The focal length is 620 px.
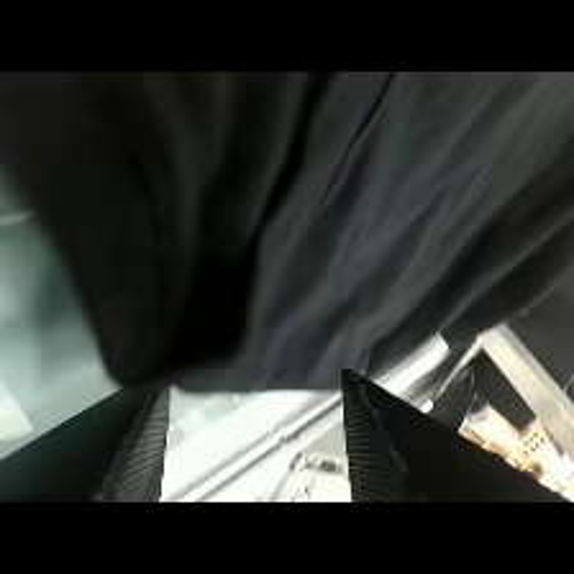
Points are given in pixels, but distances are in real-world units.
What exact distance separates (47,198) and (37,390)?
0.201 feet

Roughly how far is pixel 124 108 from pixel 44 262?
3.7cm

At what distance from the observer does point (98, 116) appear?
0.115 m

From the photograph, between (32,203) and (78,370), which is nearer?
(32,203)

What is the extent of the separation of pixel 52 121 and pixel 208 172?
0.155 ft

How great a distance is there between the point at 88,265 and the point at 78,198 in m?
0.020

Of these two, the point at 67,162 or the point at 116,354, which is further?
the point at 116,354

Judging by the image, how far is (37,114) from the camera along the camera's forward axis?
106mm

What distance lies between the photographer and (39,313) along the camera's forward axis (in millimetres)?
140

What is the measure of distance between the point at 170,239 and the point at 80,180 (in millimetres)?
37

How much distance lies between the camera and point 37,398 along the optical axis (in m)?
0.162

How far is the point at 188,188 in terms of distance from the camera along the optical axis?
0.148 metres

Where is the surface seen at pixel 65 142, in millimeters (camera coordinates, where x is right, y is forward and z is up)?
(-37, 114, 29)

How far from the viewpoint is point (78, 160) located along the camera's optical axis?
0.119 m

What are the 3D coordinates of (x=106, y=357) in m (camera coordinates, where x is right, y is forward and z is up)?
(-0.045, 0.171, -0.017)

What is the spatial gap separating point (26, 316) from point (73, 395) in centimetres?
4.2

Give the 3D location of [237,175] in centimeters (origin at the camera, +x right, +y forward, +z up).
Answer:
(-0.8, 15.8, 3.1)

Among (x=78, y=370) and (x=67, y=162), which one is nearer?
(x=67, y=162)

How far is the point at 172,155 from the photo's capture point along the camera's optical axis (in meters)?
0.136

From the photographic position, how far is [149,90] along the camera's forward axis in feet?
0.394

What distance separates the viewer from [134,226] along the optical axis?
0.143 m
